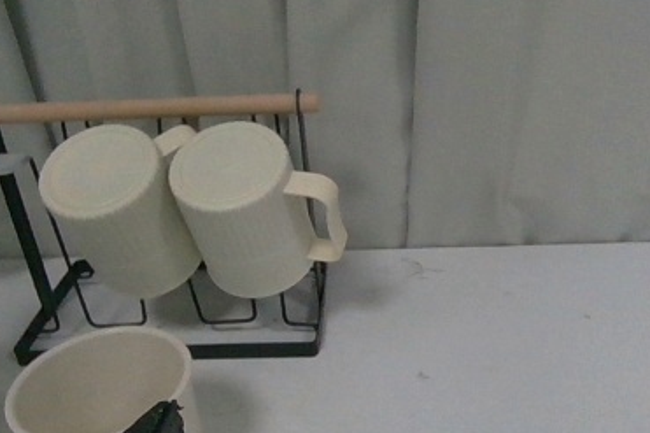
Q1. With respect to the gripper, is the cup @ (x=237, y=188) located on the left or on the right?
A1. left

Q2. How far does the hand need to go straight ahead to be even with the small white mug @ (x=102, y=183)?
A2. around 12.0 inches

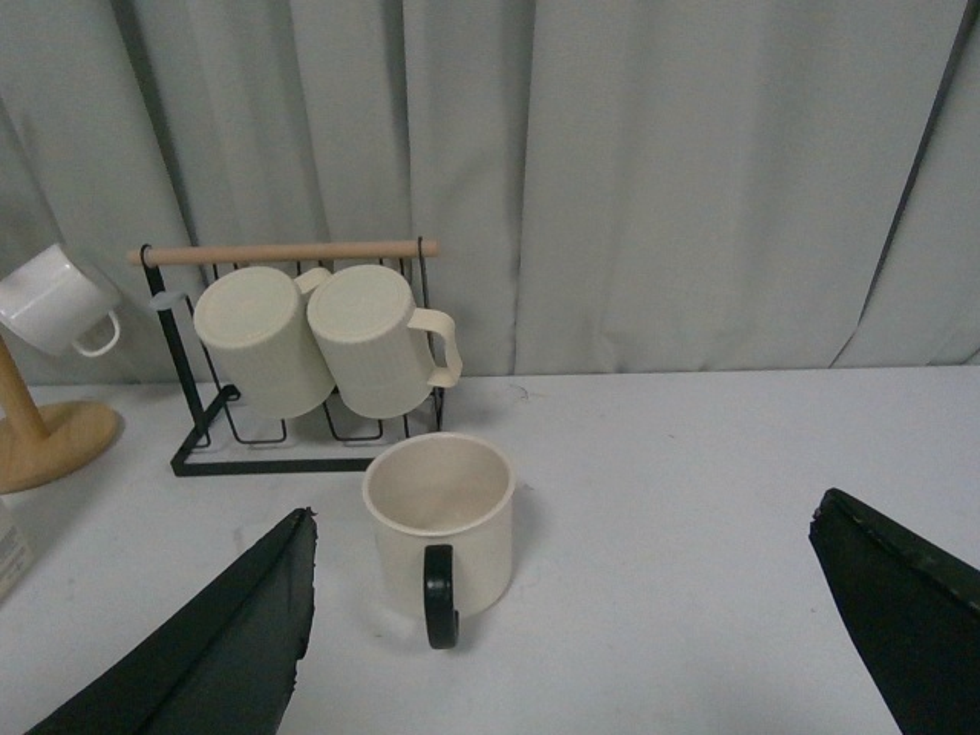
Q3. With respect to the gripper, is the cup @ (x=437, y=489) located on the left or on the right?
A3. left

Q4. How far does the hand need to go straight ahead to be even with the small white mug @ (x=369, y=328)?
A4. around 11.6 inches

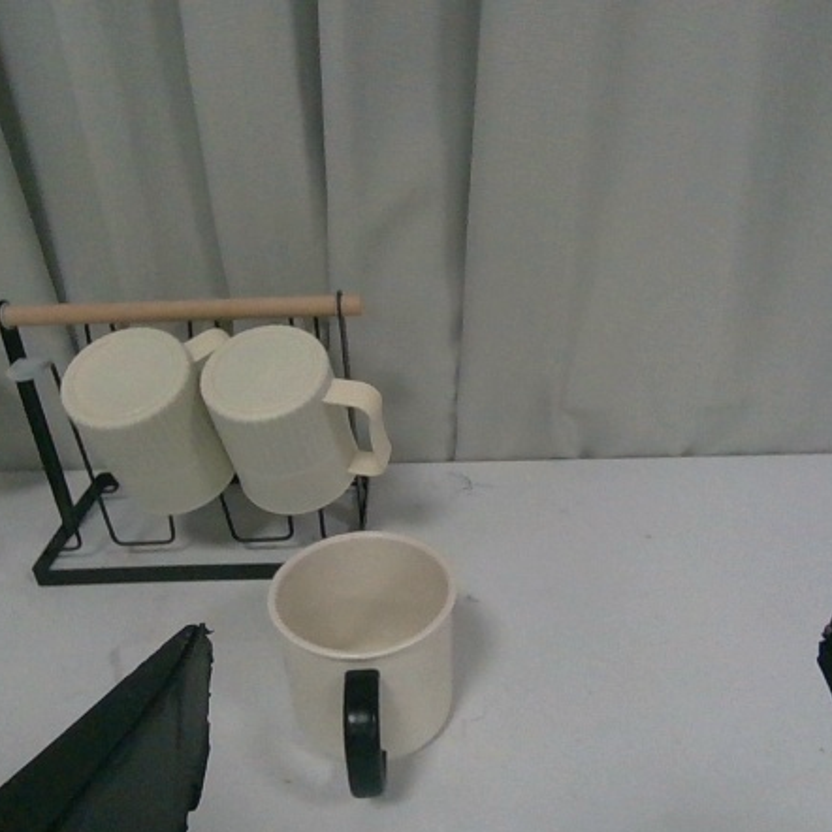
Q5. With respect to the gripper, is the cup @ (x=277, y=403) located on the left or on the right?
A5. left

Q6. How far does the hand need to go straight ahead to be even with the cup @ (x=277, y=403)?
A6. around 11.6 inches

